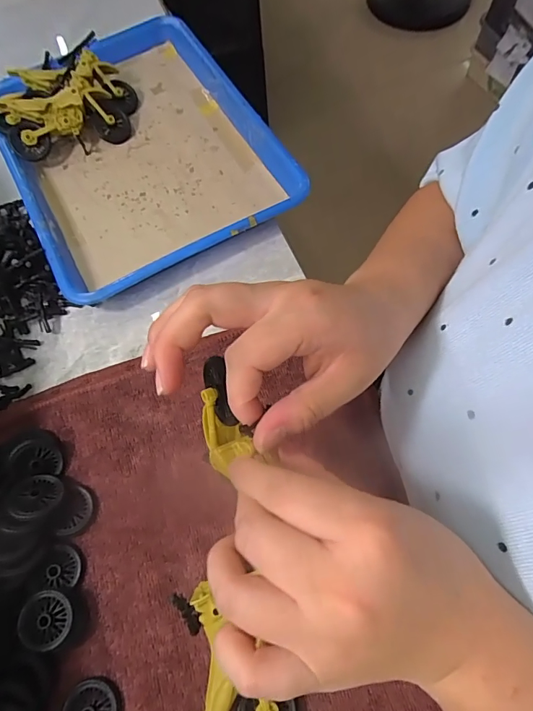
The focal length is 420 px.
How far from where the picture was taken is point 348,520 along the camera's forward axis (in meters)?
0.146

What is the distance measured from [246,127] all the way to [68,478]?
384mm

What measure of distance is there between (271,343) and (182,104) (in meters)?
0.440

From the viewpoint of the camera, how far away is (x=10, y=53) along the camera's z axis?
0.603 m

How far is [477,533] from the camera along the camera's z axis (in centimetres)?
20.4

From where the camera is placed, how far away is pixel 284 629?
5.67 inches

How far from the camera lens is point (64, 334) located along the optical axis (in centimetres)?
39.4

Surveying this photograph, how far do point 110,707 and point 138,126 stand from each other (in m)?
0.546

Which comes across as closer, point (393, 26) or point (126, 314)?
point (126, 314)

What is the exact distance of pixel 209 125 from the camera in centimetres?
49.4

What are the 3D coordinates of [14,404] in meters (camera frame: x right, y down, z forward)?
(-0.214, 0.044, 0.361)

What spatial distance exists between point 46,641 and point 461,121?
79.47 inches

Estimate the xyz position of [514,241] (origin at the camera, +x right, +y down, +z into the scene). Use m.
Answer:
(0.132, -0.059, 0.225)

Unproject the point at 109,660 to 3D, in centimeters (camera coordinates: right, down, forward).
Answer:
(-10.7, 20.8, 27.5)

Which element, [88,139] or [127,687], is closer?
[127,687]

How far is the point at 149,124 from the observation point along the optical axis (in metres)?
0.499

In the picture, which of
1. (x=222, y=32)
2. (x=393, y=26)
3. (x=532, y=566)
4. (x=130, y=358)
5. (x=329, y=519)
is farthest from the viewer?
(x=393, y=26)

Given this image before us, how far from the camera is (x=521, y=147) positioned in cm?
24.9

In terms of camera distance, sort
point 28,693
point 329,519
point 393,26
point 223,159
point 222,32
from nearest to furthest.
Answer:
point 329,519, point 28,693, point 223,159, point 222,32, point 393,26

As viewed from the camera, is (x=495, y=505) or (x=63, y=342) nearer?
(x=495, y=505)

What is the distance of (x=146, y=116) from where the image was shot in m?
0.506

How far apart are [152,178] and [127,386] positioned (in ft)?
0.769

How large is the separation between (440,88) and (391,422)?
1897 millimetres
